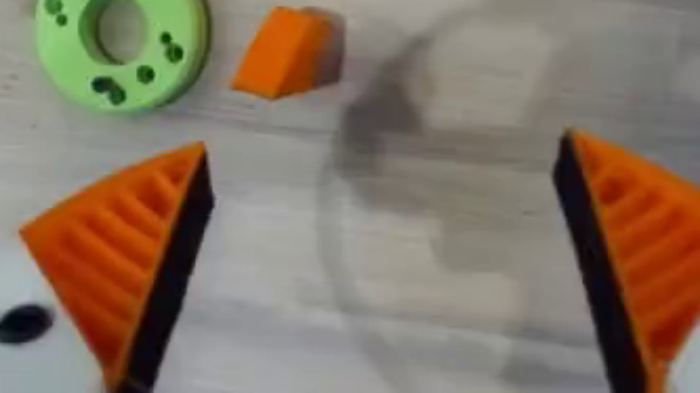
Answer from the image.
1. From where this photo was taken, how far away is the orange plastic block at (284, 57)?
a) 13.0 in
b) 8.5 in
a
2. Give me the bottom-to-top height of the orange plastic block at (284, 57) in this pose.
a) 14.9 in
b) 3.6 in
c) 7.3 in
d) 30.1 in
b
